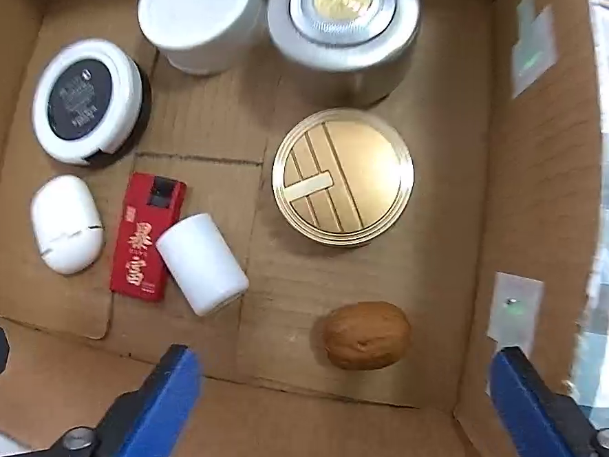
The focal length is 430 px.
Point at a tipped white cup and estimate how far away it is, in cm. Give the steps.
Pixel: (203, 263)
Opposite edges: (177, 222), (226, 305)
Span in the image = sqrt((226 - 177)^2 + (305 - 222)^2) = 96 px
Real span: about 4.6 cm
Distance from the camera = focal length * real span / span in the image = 430 * 4.6 / 96 = 20.6 cm
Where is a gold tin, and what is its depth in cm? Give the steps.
Pixel: (340, 175)
Opposite edges: (279, 146), (404, 209)
Span in the image = sqrt((404 - 279)^2 + (209 - 146)^2) = 140 px
Real span: about 6.4 cm
Distance from the camera = focal length * real span / span in the image = 430 * 6.4 / 140 = 19.7 cm
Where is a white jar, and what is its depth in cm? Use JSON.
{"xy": [201, 6], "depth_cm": 18.7}
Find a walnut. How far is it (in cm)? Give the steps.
Pixel: (367, 327)
Opposite edges: (323, 335), (410, 335)
Span in the image = 410 - 323 = 87 px
Real span: about 4.0 cm
Distance from the camera = focal length * real span / span in the image = 430 * 4.0 / 87 = 19.8 cm
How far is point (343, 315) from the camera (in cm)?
19.1
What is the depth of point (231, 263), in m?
0.199
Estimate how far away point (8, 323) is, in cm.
21.6
